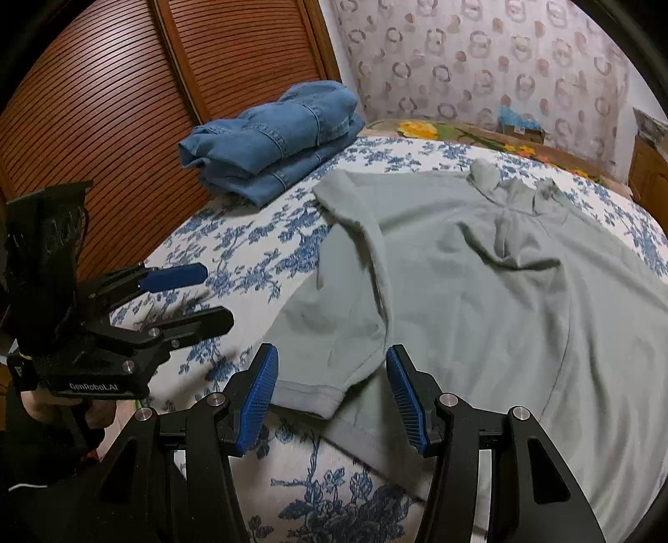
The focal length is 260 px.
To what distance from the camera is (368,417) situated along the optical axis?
4.26 inches

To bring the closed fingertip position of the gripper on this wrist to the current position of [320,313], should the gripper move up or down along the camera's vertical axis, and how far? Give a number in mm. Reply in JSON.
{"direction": "up", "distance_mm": 24}

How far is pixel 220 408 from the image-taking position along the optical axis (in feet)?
0.228

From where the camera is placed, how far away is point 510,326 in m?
0.118

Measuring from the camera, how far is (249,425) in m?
0.069

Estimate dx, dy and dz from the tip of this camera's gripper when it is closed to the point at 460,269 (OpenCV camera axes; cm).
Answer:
(8.1, -4.9, 2.1)

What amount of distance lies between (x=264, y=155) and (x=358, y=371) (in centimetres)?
23.9

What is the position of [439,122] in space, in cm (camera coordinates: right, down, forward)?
(54.8, -83.3, 103.1)

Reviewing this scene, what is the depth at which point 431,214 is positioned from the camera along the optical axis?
0.192 m

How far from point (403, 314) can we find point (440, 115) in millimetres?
2010

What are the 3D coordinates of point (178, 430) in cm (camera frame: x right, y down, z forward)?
(-4.5, 4.2, 6.0)

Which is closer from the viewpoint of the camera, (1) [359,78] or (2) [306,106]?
(2) [306,106]

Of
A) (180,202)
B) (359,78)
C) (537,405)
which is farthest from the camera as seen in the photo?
(359,78)

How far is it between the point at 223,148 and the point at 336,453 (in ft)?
0.935

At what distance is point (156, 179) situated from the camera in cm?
62.5

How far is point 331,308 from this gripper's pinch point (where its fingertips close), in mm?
31

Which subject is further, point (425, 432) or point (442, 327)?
point (442, 327)

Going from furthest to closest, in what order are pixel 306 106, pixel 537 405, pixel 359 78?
1. pixel 359 78
2. pixel 306 106
3. pixel 537 405

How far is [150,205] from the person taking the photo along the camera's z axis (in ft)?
2.101

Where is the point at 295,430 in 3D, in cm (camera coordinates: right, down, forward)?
(-1.6, 6.7, 11.2)

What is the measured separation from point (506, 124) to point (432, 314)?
1.775 m

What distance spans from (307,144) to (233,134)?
0.303 ft

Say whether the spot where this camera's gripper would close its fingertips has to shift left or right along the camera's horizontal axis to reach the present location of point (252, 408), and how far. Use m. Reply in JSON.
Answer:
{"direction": "left", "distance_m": 0.026}

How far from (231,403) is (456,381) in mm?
97

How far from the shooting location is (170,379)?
137 millimetres

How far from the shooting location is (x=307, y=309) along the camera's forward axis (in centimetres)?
14.9

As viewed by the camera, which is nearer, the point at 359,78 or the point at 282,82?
the point at 282,82
